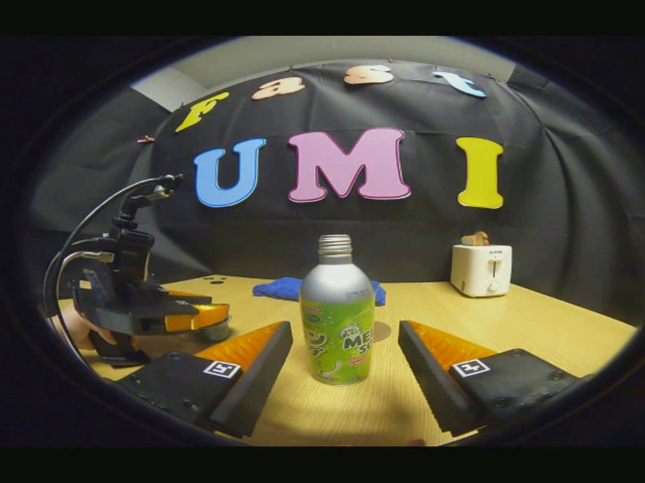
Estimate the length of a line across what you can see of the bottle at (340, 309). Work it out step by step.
Actual size ≈ 6.4 cm
Edge pixels: (300, 309), (374, 309)
Size in pixels = 374 - 300 = 74 px
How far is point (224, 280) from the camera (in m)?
0.692
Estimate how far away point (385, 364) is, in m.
0.231
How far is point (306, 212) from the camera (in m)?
0.652
